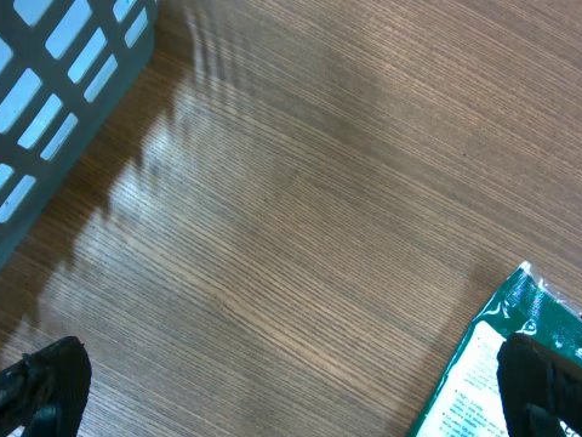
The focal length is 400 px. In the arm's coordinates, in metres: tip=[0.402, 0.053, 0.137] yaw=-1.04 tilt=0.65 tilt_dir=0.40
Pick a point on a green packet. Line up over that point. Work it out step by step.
Green packet: at (526, 310)
Spot straight below the gripper: (268, 319)
Error right in the picture ≈ 0.164 m
Error up in the picture ≈ 0.006 m
Picture right, in the arm's axes = (cos(yaw), sin(yaw)) = (cos(-1.04), sin(-1.04)) = (0.506, -0.862)
Picture up, in the arm's axes = (-sin(yaw), cos(yaw)) = (0.862, 0.506)
Move = error right × picture right + error up × picture up = 0.164 × (0.506, -0.862) + 0.006 × (0.862, 0.506) = (0.088, -0.138) m
New position = tip + move = (0.402, 0.053) + (0.088, -0.138) = (0.490, -0.085) m
Length of the move = √(0.088² + (-0.138)²) = 0.164 m
Lined up already (within 0.02 m)? 0.164 ≥ 0.02, so no
